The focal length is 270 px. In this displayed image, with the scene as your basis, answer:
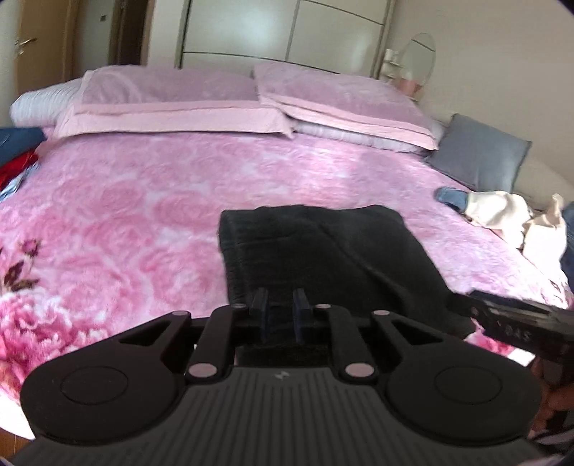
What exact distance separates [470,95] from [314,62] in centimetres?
131.4

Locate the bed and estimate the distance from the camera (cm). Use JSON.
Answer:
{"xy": [144, 201], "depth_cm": 42.2}

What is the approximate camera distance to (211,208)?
1.457 ft

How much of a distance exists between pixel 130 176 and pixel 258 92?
0.493 m

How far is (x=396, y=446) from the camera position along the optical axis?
0.035 m

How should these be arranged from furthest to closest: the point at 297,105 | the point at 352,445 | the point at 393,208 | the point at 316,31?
the point at 316,31, the point at 297,105, the point at 393,208, the point at 352,445

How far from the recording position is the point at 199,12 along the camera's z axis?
5.014 feet

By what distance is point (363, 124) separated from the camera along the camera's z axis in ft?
2.948

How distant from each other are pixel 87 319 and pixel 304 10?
7.882 feet

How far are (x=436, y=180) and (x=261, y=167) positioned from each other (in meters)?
0.662

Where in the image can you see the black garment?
(323, 258)

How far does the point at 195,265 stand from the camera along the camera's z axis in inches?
12.76

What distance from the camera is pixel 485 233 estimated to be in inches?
23.15

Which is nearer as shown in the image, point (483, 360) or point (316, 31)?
point (483, 360)

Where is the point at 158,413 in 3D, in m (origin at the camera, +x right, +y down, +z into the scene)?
(-0.026, 0.039, 0.043)

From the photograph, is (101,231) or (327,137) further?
(327,137)

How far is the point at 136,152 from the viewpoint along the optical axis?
590mm

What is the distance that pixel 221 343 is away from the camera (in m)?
0.072

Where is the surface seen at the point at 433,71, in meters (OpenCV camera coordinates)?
(1.066, -1.110, 1.422)
